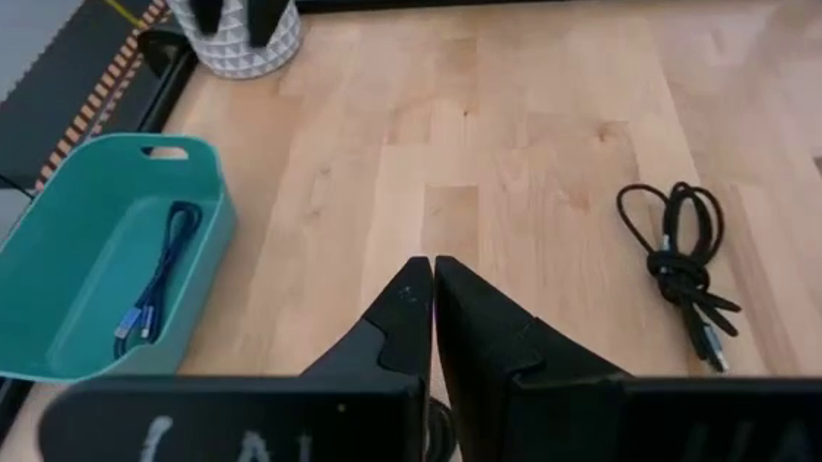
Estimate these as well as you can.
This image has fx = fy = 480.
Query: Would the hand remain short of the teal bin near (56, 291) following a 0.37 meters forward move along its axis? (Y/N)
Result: N.
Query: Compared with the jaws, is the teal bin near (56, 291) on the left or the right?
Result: Left.
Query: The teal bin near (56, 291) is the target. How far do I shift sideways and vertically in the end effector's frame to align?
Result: Left 0.282 meters, down 0.144 meters.
